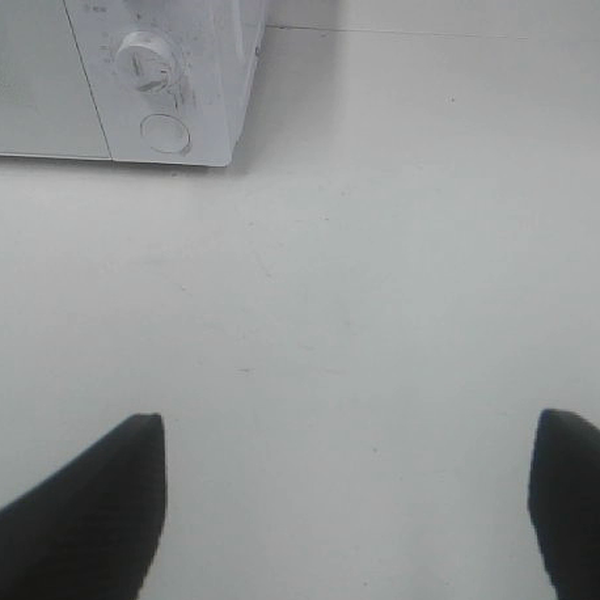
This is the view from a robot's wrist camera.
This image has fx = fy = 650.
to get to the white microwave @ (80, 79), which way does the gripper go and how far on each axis Left 179 mm / up 46 mm / forward 386 mm.
